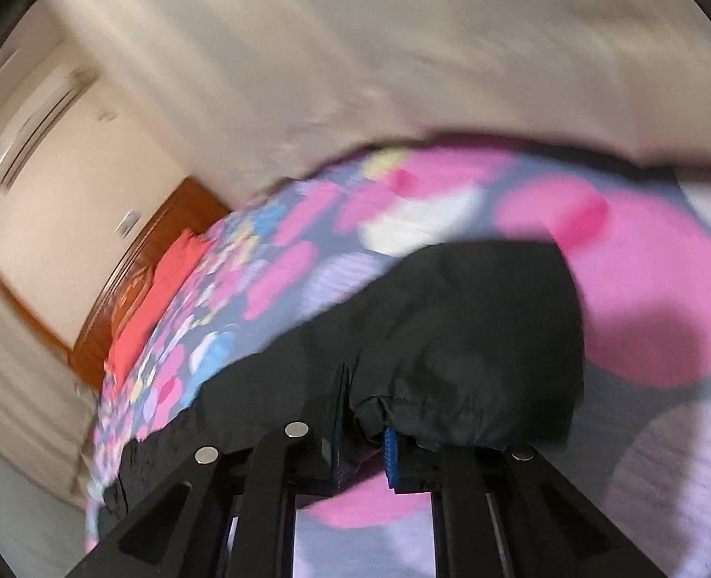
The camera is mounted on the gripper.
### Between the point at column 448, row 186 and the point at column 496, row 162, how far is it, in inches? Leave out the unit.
2.1

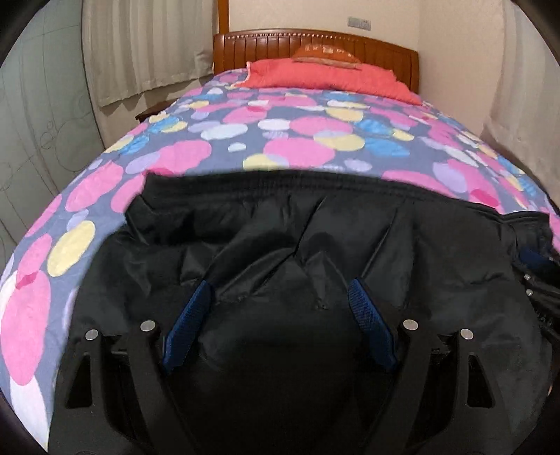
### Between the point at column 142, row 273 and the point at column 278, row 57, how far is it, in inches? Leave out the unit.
57.6

